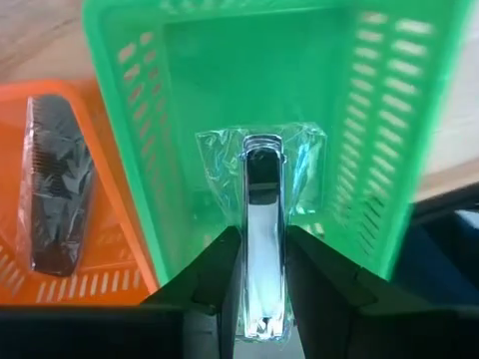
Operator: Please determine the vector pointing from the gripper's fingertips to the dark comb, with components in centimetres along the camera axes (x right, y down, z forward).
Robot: (-11.1, -1.8, 6.4)
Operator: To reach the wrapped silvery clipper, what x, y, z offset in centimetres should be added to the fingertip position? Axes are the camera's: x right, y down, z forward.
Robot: (-0.2, -1.1, -0.7)
